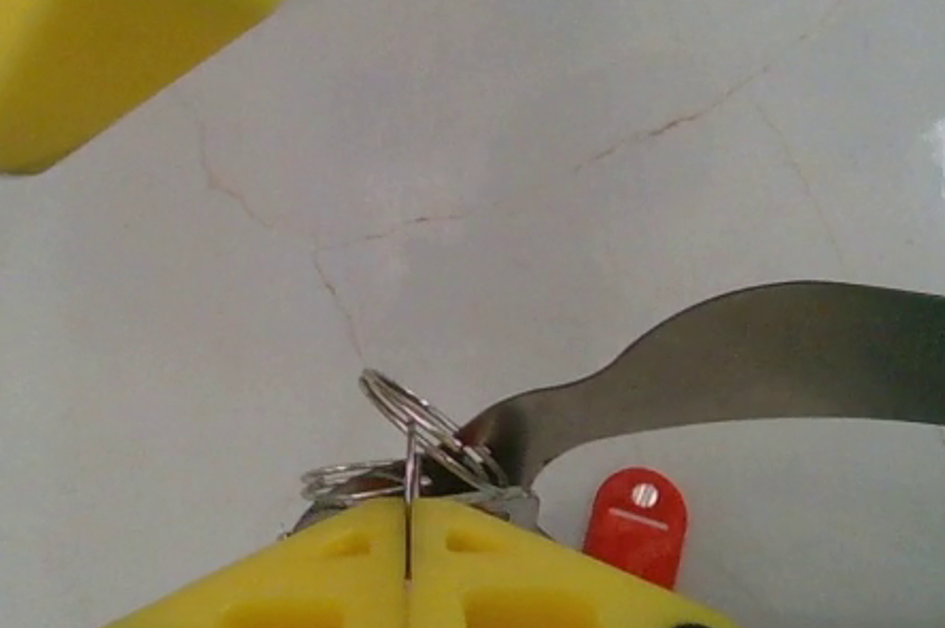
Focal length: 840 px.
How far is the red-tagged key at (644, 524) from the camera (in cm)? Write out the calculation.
True size ~ 2.3 cm
Edge pixels: (590, 511), (685, 535)
Apparent size = sqrt((685 - 590)**2 + (535 - 511)**2) = 98 px
Distance from the camera = focal length * true size / apparent size = 840 * 2.3 / 98 = 19.7 cm
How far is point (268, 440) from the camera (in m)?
0.24
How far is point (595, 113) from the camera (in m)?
0.24
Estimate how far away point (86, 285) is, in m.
0.28
